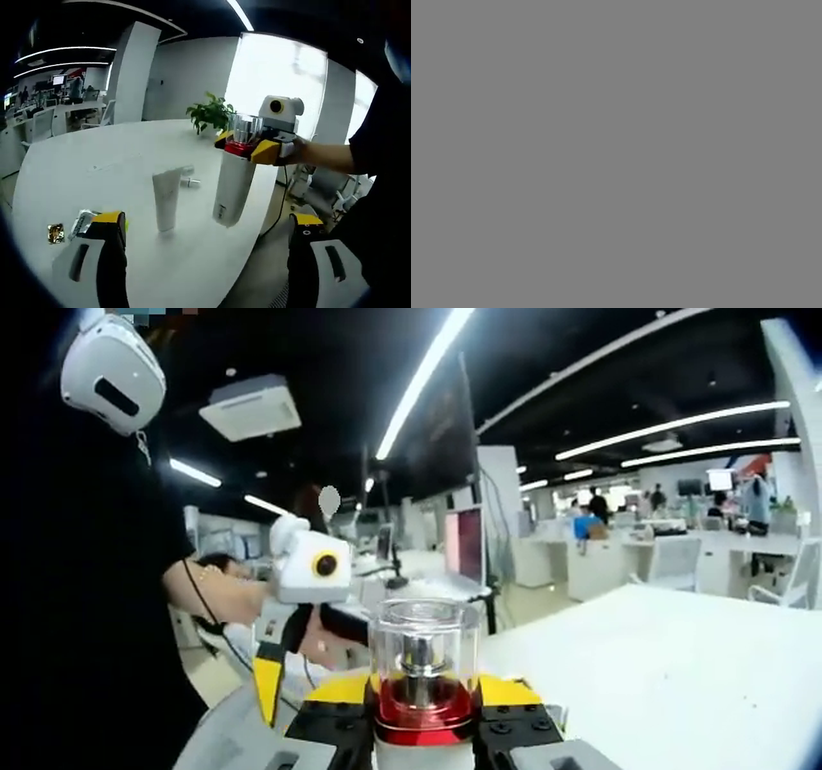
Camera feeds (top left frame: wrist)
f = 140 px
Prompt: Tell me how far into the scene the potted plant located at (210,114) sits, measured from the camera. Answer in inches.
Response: 38.2 inches.

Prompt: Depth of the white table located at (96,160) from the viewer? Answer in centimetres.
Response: 44.6 centimetres.

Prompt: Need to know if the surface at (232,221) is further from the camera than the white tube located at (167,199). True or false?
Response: False.

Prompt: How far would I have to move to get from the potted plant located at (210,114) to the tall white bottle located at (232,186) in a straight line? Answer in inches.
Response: 34.3 inches.

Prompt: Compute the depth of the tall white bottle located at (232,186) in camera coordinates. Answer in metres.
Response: 0.165 metres.

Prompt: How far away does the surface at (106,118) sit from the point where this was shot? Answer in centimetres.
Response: 149.2 centimetres.

